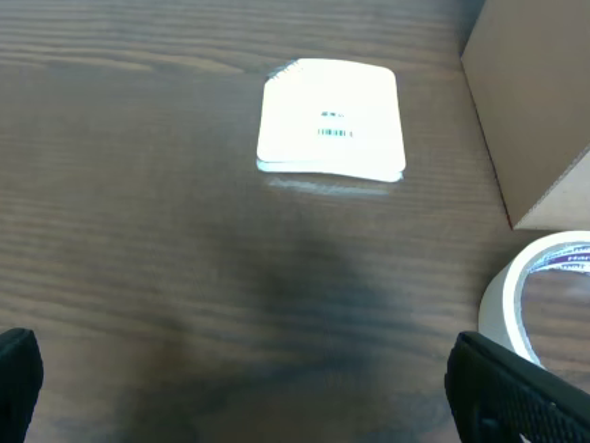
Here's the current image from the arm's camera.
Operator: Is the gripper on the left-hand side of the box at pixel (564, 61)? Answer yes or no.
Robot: Yes
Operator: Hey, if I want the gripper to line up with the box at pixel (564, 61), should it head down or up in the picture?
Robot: up
